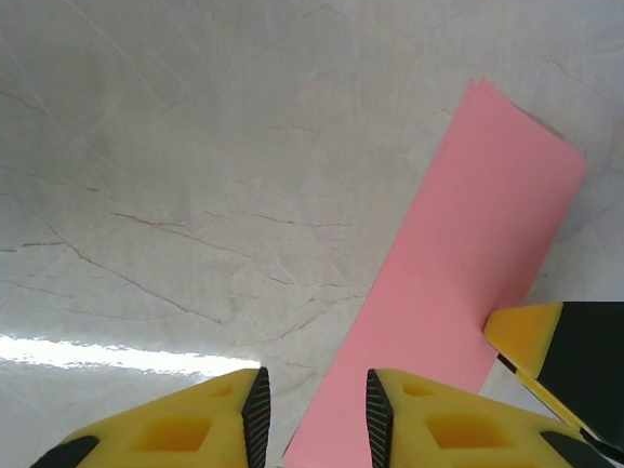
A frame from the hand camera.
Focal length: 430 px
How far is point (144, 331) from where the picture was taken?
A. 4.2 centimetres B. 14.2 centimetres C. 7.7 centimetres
B

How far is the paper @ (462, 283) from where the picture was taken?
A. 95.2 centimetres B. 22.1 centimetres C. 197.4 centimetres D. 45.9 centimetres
B

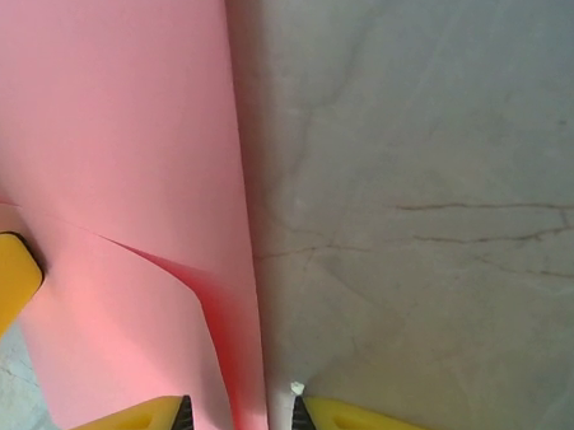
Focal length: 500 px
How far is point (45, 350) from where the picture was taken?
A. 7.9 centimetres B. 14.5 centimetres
B

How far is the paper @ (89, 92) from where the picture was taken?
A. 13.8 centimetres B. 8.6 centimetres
B

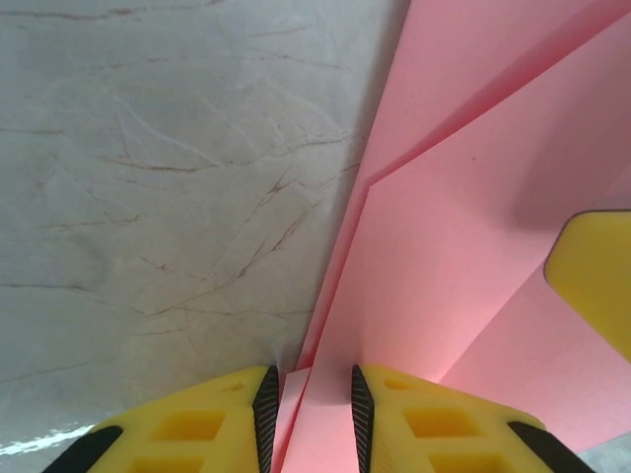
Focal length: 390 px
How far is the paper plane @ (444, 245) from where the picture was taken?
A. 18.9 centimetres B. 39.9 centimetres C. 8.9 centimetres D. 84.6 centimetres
C

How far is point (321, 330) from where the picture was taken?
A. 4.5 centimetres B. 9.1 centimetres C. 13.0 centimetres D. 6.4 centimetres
B

